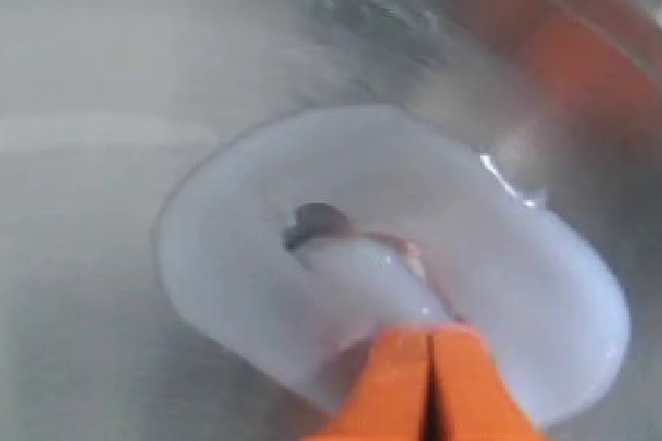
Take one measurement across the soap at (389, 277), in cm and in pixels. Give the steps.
Actual size ≈ 7.1 cm
Endpoints: (209, 158), (587, 407)
Size in the image = sqrt((587 - 209)^2 + (407 - 158)^2) = 453 px
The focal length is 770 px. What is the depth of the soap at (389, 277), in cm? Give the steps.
Depth = focal length * actual size / size in the image = 770 * 7.1 / 453 = 12.1 cm
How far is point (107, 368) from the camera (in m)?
0.114
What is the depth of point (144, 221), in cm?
11.1
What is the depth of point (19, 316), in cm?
11.0
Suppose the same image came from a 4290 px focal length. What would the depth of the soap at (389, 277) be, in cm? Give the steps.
Depth = focal length * actual size / size in the image = 4290 * 7.1 / 453 = 67.2 cm
